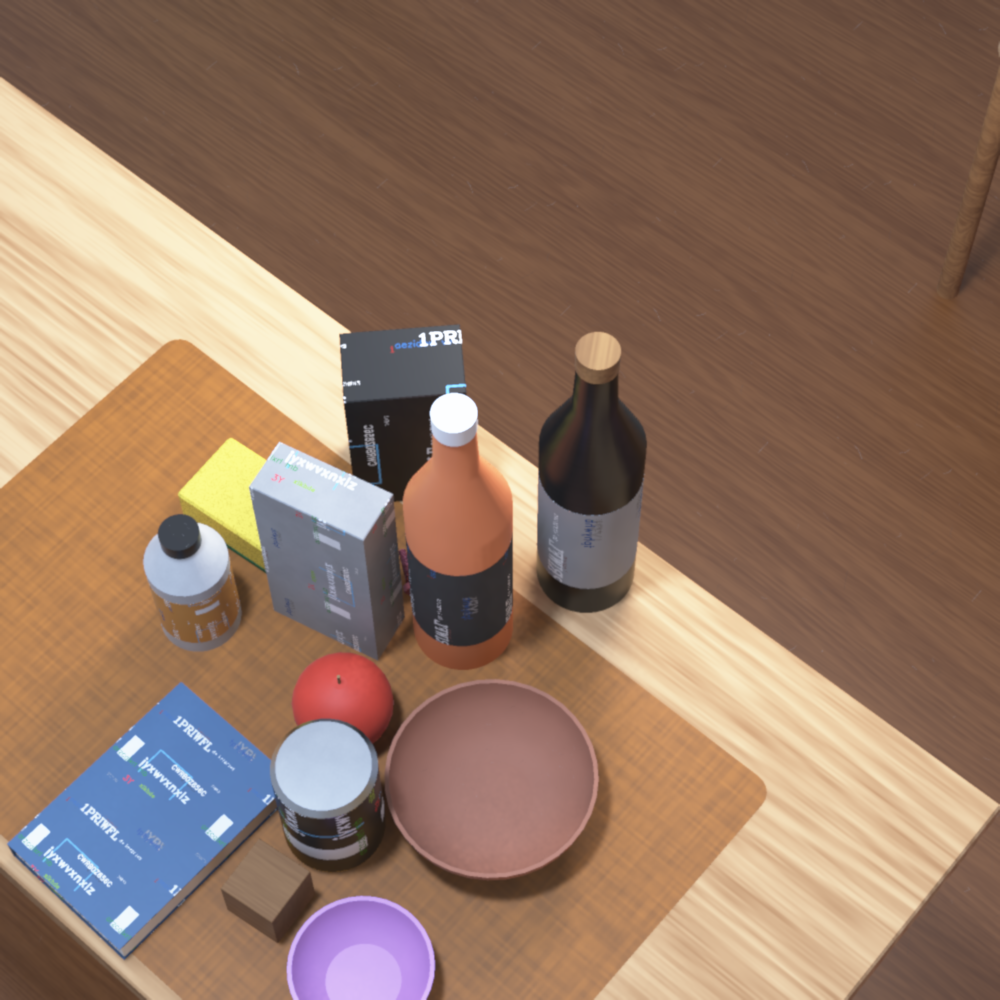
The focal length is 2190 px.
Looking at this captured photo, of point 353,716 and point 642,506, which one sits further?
point 642,506

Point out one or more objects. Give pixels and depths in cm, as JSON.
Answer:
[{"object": "box", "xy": [396, 398], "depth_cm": 159.9}]

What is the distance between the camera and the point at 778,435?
8.758 ft

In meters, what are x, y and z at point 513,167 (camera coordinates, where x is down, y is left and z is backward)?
(-0.437, -0.018, -2.881)

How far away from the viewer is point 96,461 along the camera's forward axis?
1.748 meters

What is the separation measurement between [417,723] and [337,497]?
0.190 meters

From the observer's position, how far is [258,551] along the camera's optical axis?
5.473 feet

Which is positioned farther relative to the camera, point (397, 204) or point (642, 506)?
point (397, 204)

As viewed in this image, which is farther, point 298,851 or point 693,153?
point 693,153

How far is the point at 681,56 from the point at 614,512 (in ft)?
5.114

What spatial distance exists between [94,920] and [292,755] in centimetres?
18.8

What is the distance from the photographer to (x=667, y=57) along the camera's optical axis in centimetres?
297.5

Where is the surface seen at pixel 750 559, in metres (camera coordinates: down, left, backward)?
(0.070, -0.295, -2.583)

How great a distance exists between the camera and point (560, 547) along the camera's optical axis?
5.254ft

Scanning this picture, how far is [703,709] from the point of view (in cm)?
163.6

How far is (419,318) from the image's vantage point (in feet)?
9.055

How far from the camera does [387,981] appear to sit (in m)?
1.528

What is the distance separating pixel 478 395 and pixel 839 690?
112.8 cm
